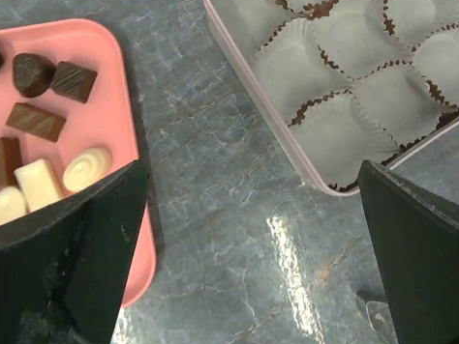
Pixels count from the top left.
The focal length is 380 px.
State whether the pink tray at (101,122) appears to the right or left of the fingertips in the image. left
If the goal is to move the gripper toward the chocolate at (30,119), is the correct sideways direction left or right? left
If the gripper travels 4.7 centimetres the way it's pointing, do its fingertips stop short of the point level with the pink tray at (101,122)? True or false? true
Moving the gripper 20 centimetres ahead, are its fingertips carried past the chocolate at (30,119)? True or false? true
